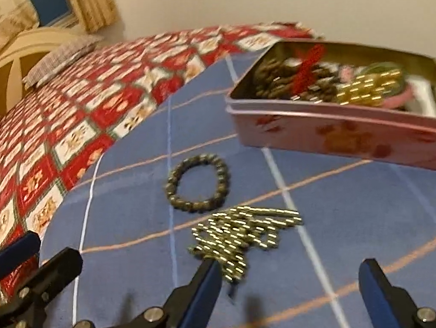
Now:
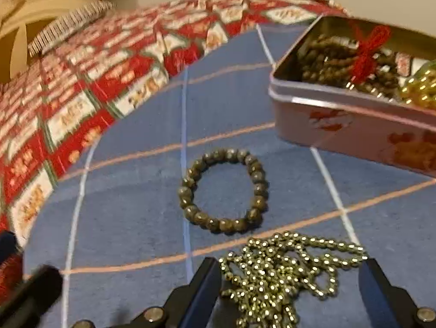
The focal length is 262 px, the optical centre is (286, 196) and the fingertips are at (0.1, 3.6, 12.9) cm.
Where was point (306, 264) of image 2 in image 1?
[254, 226]
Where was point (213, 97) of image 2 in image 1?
[191, 117]
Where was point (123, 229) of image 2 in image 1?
[123, 218]
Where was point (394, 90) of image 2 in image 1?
[334, 95]
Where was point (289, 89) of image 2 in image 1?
[241, 104]
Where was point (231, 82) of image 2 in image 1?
[205, 104]
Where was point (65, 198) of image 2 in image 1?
[77, 200]
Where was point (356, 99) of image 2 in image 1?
[292, 106]
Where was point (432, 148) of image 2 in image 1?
[352, 134]
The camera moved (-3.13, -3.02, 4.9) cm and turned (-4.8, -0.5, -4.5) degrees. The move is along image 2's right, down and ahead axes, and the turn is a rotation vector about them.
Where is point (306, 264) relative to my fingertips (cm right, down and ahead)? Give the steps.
Match in image 1: (254, 226)
Lens distortion: small
Without the rotation = (254, 226) rotated by (4.8, 0.5, 4.5) degrees = (255, 201)
Shift in y = 201 - 264 = -63 px
Pixels from centre = 201 - 196 = 5 px
Depth = (focal length * move down - pixels from centre * move ahead) / shift = (262 * (-3.02) - 5 * 4.9) / (-63) = (-791.24 - 24.5) / (-63) = -815.74 / (-63) = 12.9 cm
Right of the camera = (x - centre x) * depth / focal length = (306 - 286) * 12.9 / 262 = 1.0 cm
Down from the camera = (y - centre y) * depth / focal length = (264 - 196) * 12.9 / 262 = 3.3 cm
Offset = (right, down, depth) - fingertips = (1.0, 3.3, 12.9) - (0.1, 3.6, 12.9) = (0.9, -0.3, 0.0) cm
Between the fingers? yes
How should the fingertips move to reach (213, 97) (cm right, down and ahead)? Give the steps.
Match in image 1: (191, 117)
Lens distortion: too large to triangulate
Depth ~ 21.7 cm
Right of the camera ~ -6.5 cm
Down from the camera ~ -8.8 cm
Offset = (right, down, depth) - fingertips = (-6.5, -8.8, 21.7) - (0.1, 3.6, 12.9) = (-6.6, -12.4, 8.8) cm
Between the fingers? no
